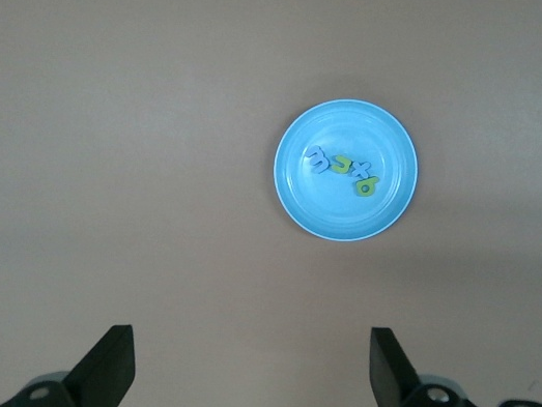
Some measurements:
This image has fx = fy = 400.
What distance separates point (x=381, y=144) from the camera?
About 56.9 cm
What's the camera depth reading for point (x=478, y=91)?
About 55.6 cm
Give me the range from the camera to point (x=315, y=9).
About 56.6 cm
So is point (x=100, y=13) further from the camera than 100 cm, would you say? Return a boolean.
False
